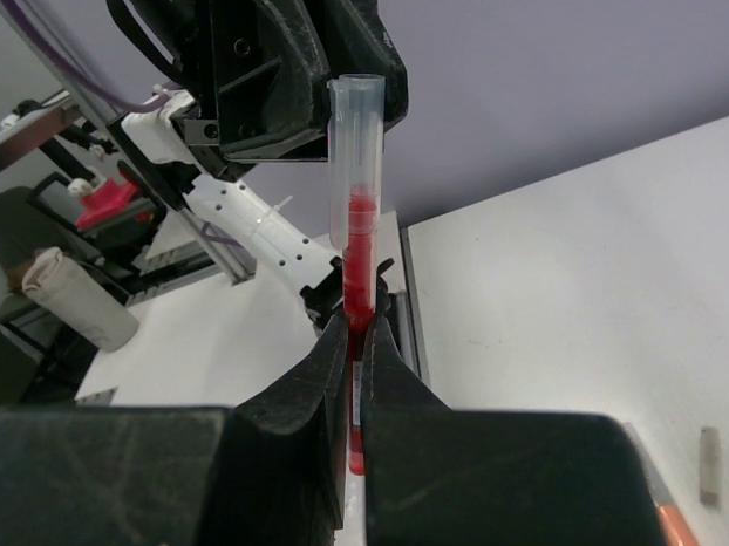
- whats closer to the camera the spot at x=518, y=452 or the spot at x=543, y=96
= spot at x=518, y=452
- Please compute the straight-line distance between the spot at x=543, y=96 and the spot at x=61, y=246. [mm]
= 2505
- does the spot at x=526, y=14 sit further than 300 mm away from the lens
Yes or no?
= yes
- Along the viewing direction, how far away is the spot at x=469, y=21 (mm)?
= 600
- distance camera the spot at x=380, y=161
[mm]
= 119
- camera to the spot at x=61, y=246 distance pls
[mm]
= 2385
- quick q: the spot at x=342, y=122 under 200 mm from the cam? Yes or no?
= yes
- Now find how far the spot at x=469, y=21 is from the spot at x=380, y=161. [mm]
= 587
